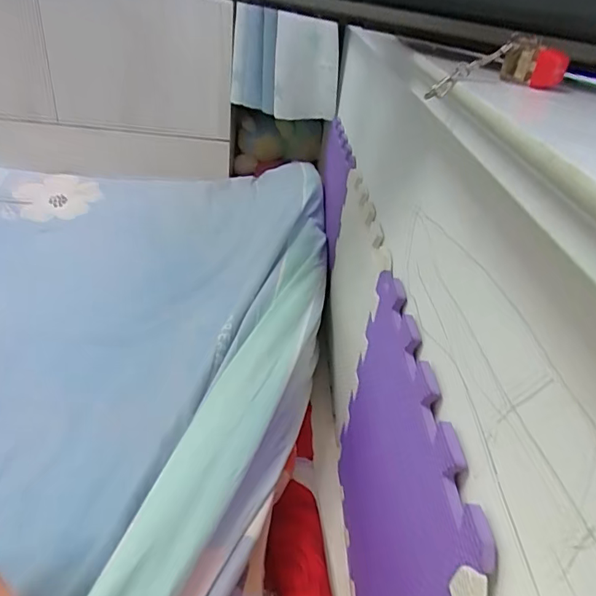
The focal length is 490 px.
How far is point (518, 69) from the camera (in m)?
0.255
